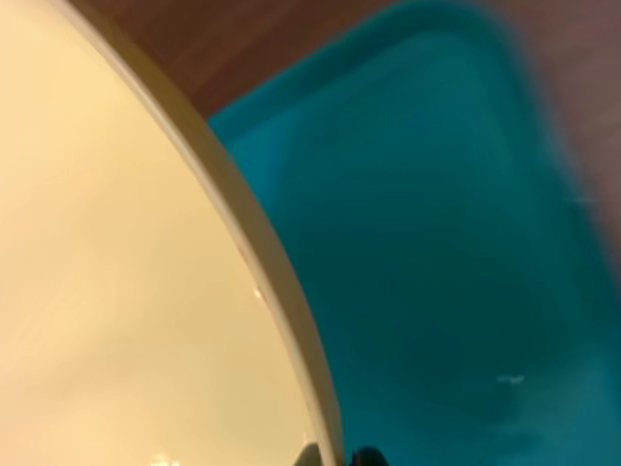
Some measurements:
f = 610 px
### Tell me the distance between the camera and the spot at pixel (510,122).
Approximately 28.3 cm.

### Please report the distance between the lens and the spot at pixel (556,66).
Approximately 27.5 cm.

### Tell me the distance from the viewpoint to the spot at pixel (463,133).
Approximately 29.4 cm.

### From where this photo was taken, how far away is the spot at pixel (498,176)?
Approximately 28.6 cm.

